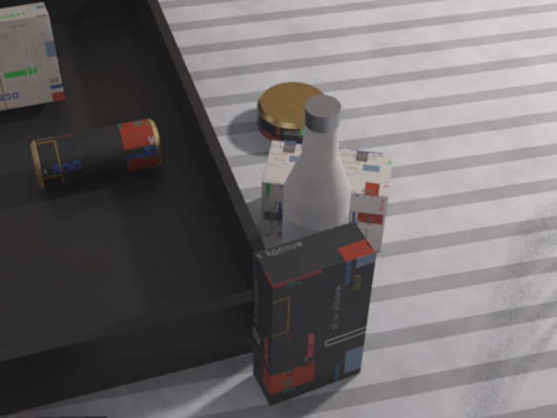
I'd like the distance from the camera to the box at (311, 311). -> The box at (311, 311) sits about 0.778m away.
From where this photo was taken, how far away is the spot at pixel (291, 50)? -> It's about 1.235m away.
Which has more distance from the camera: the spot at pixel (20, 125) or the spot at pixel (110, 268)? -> The spot at pixel (20, 125) is further.
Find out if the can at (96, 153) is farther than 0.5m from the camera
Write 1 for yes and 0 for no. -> 1
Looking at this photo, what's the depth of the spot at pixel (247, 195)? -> Maybe 1.042m.
